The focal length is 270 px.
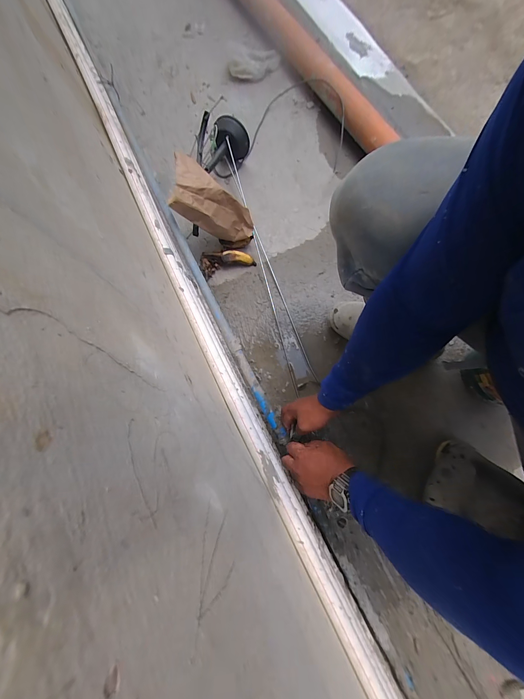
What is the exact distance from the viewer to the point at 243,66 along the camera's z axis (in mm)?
880

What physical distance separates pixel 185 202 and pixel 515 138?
579 millimetres

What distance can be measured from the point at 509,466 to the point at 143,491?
0.871m

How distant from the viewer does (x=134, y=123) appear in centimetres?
81.6

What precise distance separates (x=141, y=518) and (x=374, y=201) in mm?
392

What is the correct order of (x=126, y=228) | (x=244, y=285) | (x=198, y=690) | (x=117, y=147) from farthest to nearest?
(x=244, y=285), (x=117, y=147), (x=126, y=228), (x=198, y=690)

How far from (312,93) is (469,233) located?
102.0 centimetres

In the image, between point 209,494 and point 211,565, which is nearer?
point 211,565

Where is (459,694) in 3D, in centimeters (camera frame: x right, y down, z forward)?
(40.8, 71.2, 55.8)

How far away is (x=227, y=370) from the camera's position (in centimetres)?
49.0

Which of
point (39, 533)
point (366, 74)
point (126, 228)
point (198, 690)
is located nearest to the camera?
point (39, 533)

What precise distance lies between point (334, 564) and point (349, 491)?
289 mm

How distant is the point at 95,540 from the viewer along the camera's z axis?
7.8cm

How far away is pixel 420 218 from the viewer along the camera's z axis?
0.334 metres

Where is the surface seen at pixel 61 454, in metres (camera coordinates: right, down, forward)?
(-0.060, 0.032, 0.081)

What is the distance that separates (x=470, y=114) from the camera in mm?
1115

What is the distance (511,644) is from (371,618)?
480 millimetres

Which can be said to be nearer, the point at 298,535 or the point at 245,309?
the point at 298,535

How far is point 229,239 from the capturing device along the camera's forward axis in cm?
74.5

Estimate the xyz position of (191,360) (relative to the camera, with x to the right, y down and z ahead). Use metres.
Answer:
(-0.096, 0.015, 0.371)

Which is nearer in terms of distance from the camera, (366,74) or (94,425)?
(94,425)

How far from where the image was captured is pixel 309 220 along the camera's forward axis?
2.701 ft

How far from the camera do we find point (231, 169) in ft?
2.689
